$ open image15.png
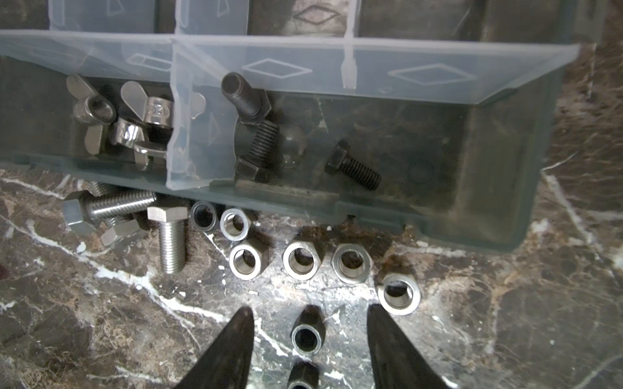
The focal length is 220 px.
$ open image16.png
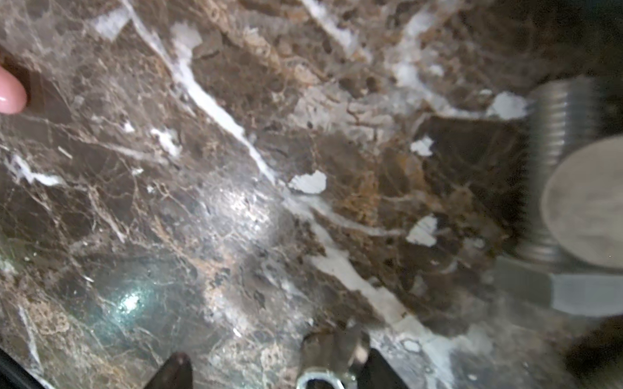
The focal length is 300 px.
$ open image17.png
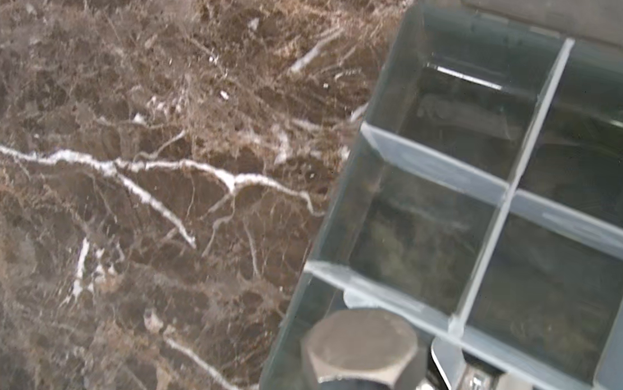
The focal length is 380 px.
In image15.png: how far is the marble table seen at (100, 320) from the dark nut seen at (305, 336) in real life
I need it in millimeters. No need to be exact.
about 188 millimetres
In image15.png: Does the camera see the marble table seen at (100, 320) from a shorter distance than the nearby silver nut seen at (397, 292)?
no
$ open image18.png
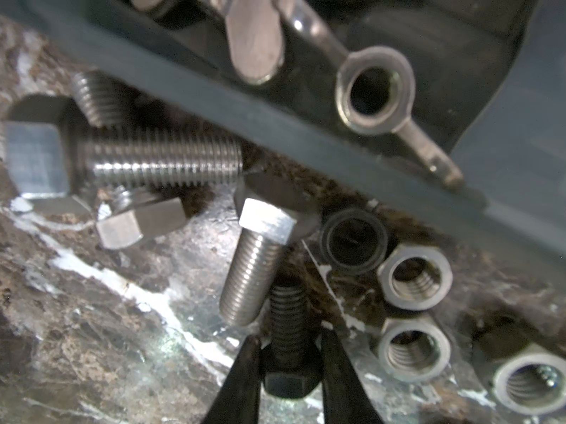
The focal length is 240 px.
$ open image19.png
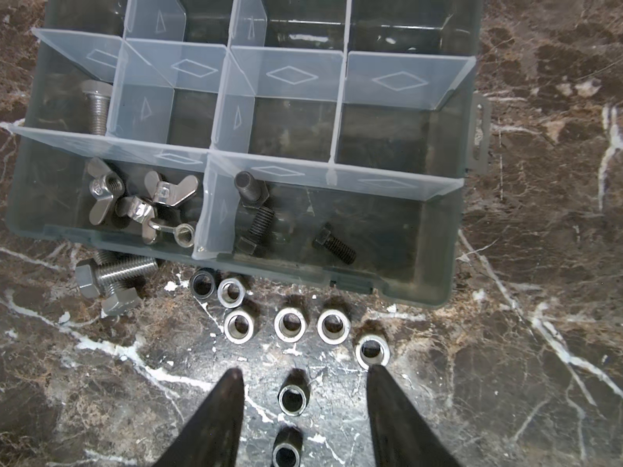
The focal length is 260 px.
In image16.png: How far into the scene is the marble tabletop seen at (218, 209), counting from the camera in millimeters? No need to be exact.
about 107 millimetres
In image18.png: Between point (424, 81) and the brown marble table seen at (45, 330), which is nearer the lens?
point (424, 81)
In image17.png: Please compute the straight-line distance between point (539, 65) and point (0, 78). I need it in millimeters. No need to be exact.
about 407 millimetres
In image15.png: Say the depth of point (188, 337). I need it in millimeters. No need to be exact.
about 176 millimetres
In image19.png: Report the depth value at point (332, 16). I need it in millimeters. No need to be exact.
about 207 millimetres
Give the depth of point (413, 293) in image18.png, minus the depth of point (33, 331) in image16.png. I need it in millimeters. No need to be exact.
-61 millimetres
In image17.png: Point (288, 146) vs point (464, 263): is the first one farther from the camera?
yes
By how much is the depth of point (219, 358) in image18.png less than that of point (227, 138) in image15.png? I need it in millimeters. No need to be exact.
28 millimetres
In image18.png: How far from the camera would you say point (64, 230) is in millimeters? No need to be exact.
about 105 millimetres
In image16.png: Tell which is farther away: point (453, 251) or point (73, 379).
point (73, 379)
